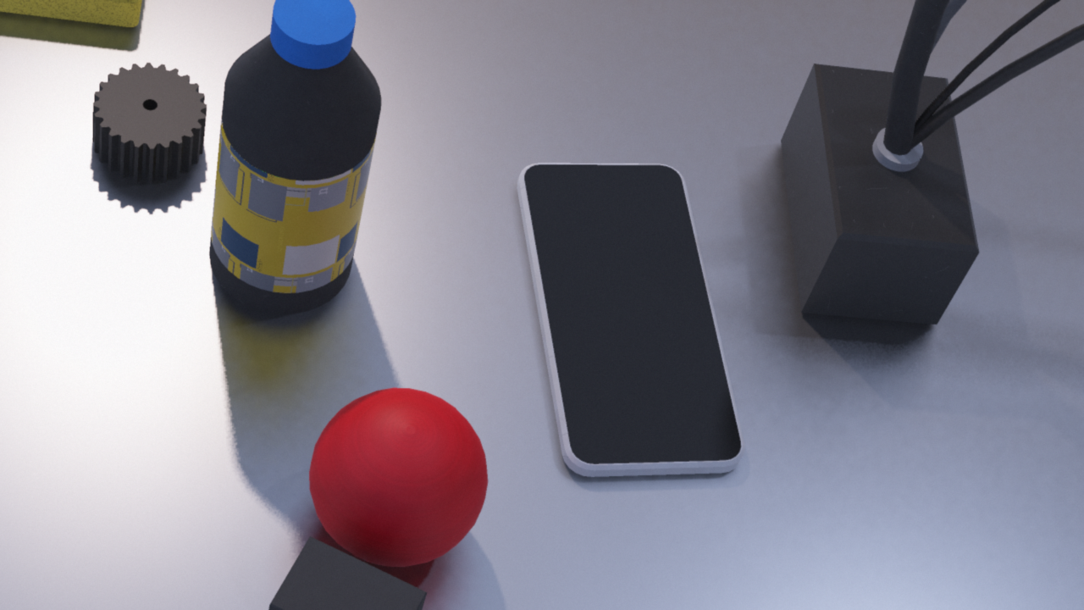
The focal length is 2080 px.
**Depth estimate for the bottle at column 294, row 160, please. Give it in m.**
About 0.773 meters

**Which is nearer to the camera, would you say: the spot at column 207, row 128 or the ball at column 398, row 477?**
The ball at column 398, row 477

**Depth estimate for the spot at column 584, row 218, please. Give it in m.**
About 0.900 meters

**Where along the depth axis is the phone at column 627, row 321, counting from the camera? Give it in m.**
About 0.872 meters

